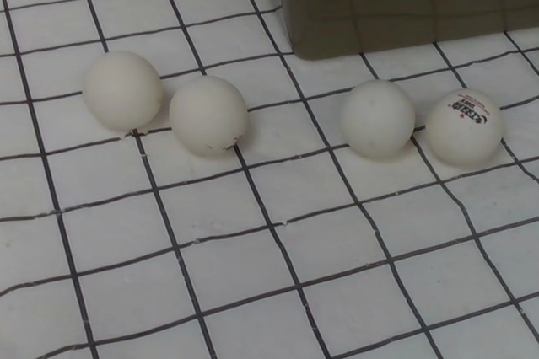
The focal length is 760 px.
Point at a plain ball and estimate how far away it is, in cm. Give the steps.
Pixel: (122, 81)
Edge pixels: (93, 62), (151, 120)
Size in pixels = sqrt((151 - 93)^2 + (120 - 62)^2) = 82 px
Physical size ≈ 4.1 cm
Depth = focal length * physical size / size in pixels = 760 * 4.1 / 82 = 38.0 cm
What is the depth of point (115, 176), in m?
0.394
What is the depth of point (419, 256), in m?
0.382
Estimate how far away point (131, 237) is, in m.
0.373
